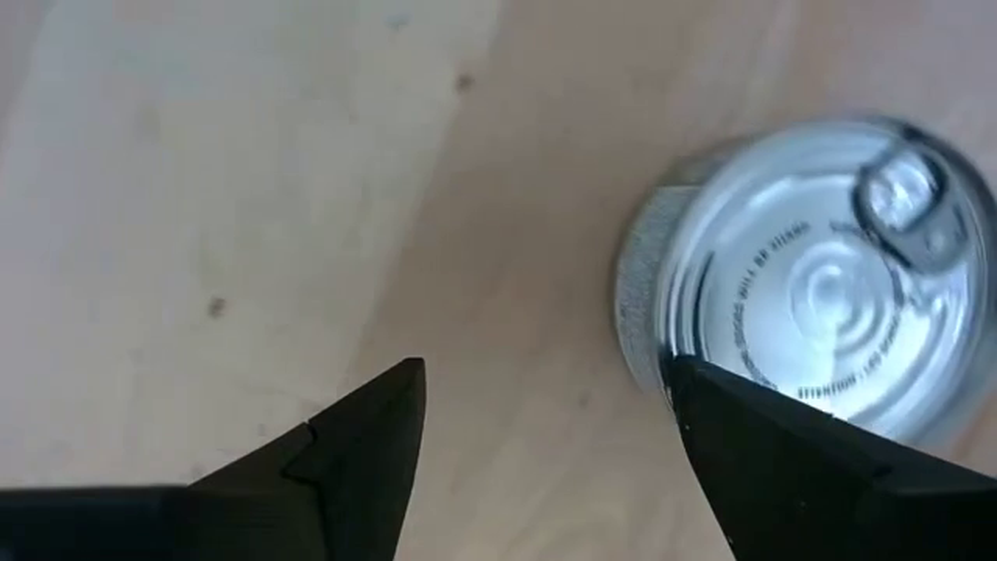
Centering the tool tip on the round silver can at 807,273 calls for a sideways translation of 2.5 in to the right.
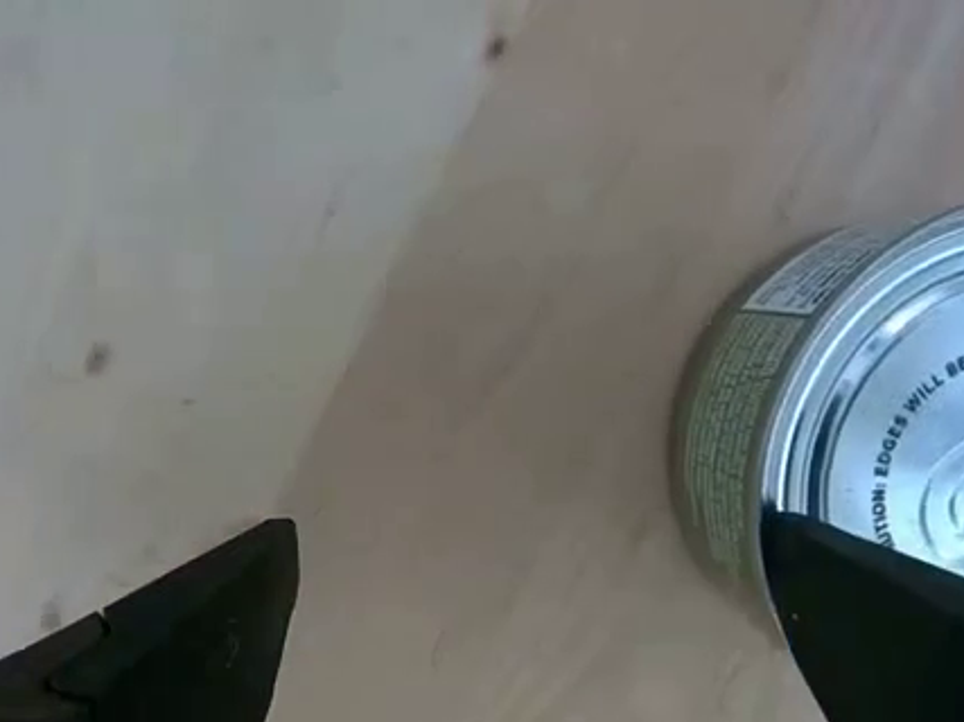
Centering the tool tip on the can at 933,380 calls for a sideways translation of 2.4 in to the right.
